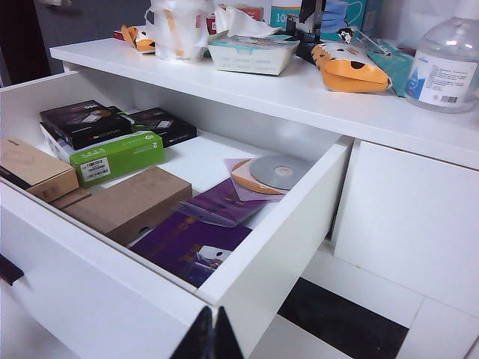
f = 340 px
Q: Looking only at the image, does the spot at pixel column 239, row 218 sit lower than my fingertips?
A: no
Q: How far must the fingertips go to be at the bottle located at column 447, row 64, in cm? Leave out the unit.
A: 42.6
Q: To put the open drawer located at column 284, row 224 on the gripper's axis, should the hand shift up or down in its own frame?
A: down
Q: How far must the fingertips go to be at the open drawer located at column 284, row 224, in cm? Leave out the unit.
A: 21.7
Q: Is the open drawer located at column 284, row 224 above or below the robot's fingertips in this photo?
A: above
